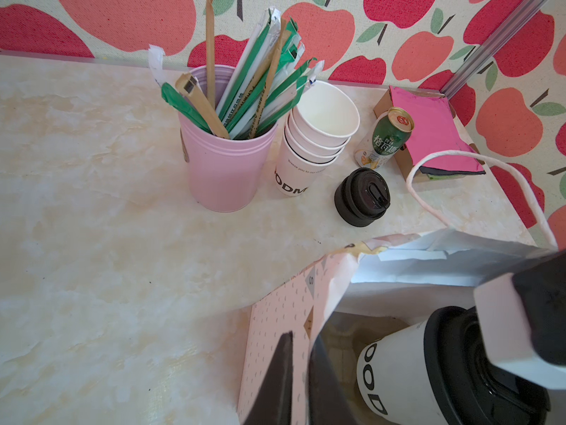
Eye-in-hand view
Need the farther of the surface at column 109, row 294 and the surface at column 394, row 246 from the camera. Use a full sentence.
Seen from the camera, of the surface at column 109, row 294 and the surface at column 394, row 246 the further one is the surface at column 109, row 294.
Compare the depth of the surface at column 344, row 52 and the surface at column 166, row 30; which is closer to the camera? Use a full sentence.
The nearer to the camera, of the surface at column 344, row 52 and the surface at column 166, row 30, is the surface at column 166, row 30.
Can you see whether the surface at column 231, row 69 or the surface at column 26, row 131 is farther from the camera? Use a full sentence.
Between the surface at column 26, row 131 and the surface at column 231, row 69, the one that lies farther from the camera is the surface at column 26, row 131.
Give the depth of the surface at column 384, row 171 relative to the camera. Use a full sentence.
Relative to the camera, the surface at column 384, row 171 sits at a depth of 0.507 metres.
